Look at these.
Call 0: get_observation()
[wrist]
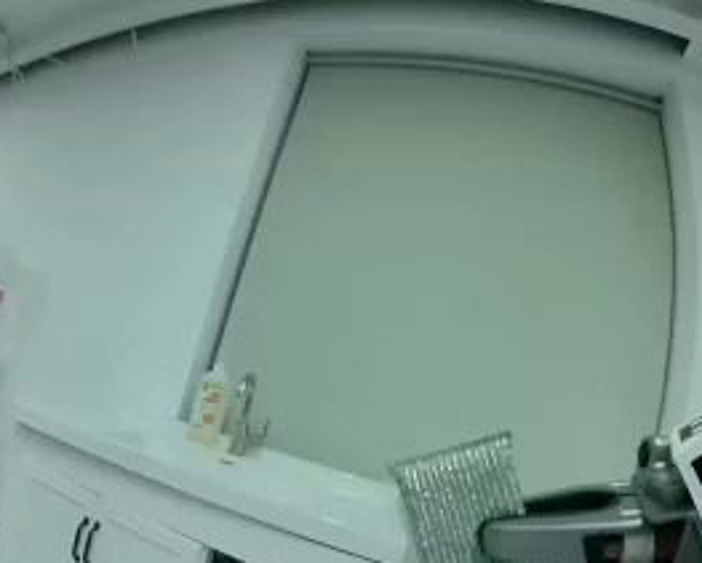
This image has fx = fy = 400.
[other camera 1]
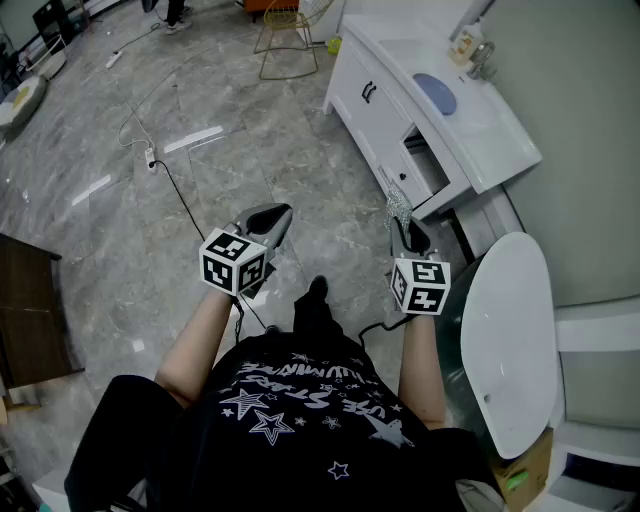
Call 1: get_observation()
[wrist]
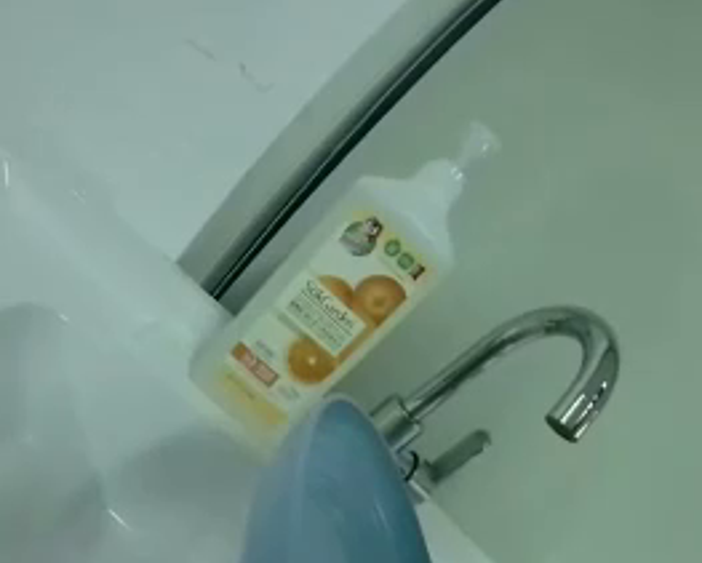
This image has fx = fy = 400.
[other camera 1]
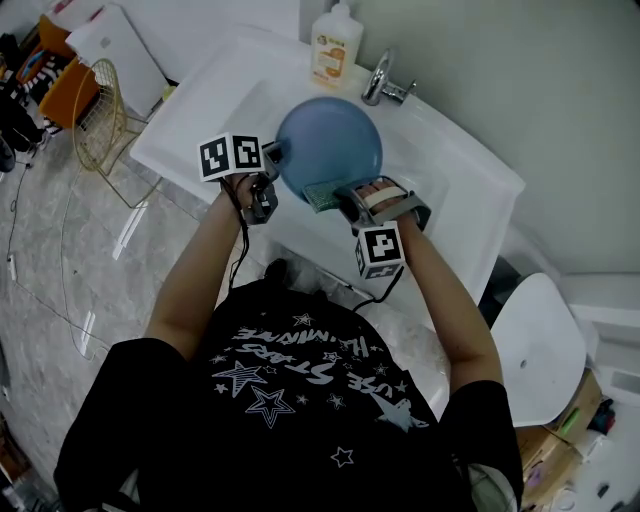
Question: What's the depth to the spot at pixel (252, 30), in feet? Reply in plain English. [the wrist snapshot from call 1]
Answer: In camera coordinates, the spot at pixel (252, 30) has a depth of 1.2 feet.

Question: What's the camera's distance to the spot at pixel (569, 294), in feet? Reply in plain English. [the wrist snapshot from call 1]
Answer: The spot at pixel (569, 294) is at a depth of 1.8 feet.

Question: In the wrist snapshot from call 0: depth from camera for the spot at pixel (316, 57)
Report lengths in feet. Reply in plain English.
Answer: The distance from the camera to the spot at pixel (316, 57) is 6.2 feet.

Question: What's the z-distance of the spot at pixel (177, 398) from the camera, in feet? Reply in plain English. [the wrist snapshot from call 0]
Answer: Seen from the camera, the spot at pixel (177, 398) lies at a depth of 4.0 feet.

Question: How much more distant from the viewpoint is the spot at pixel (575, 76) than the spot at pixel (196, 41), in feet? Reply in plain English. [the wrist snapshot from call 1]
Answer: The spot at pixel (575, 76) is farther from the camera than the spot at pixel (196, 41) by 0.6 feet.

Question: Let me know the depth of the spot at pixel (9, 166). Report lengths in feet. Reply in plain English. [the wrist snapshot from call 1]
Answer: Along the camera's viewing axis, the spot at pixel (9, 166) is 1.2 feet out.

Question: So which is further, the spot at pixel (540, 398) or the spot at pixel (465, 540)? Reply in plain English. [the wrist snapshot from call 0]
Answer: Ranking the spot at pixel (540, 398) and the spot at pixel (465, 540) by depth, the farther comes out as the spot at pixel (540, 398).

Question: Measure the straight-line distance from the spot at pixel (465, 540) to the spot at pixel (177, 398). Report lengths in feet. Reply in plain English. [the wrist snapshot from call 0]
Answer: The actual distance between the spot at pixel (465, 540) and the spot at pixel (177, 398) is close to 4.0 feet.

